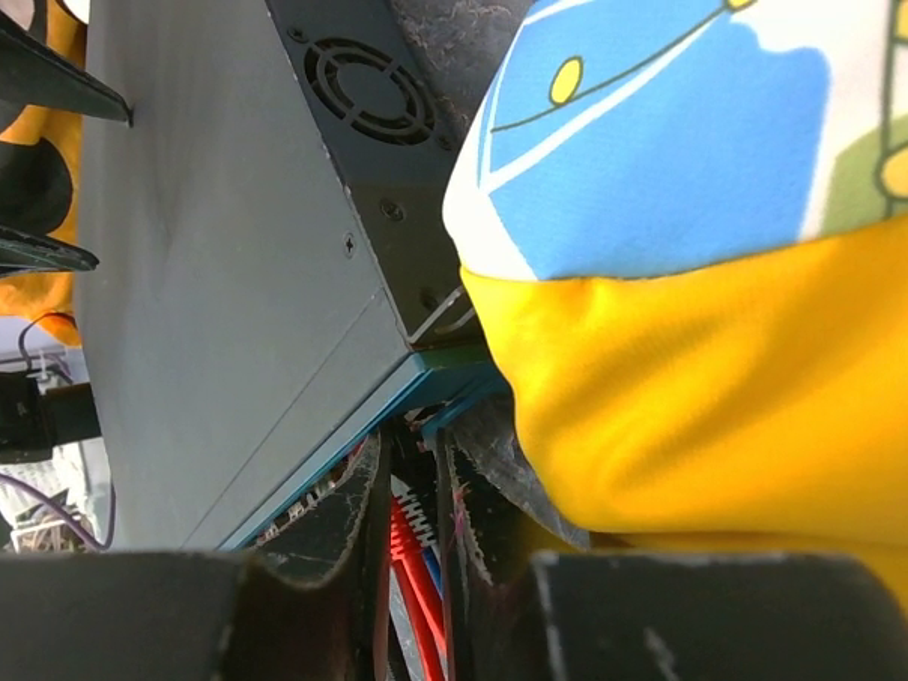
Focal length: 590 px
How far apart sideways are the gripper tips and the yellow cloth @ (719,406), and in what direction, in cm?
Right 3.4 cm.

